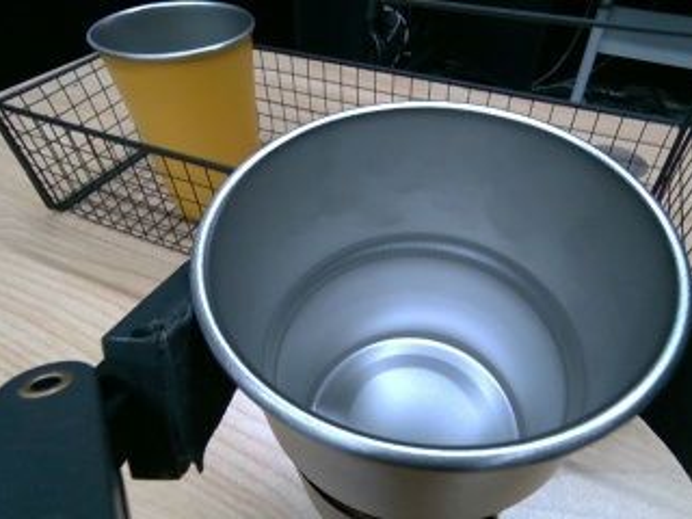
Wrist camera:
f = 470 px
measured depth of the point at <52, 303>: 27 cm
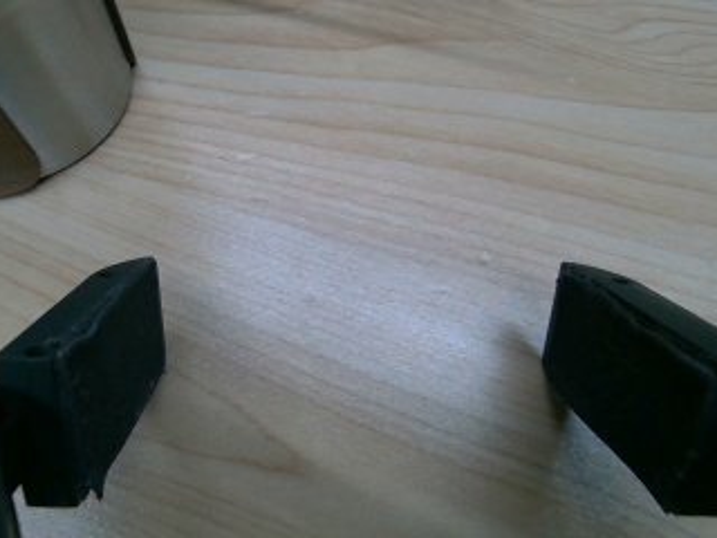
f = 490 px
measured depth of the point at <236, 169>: 12 cm
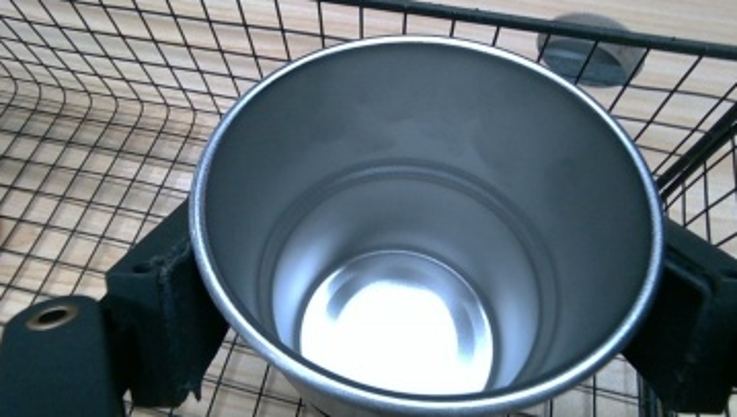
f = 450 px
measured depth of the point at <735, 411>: 14 cm
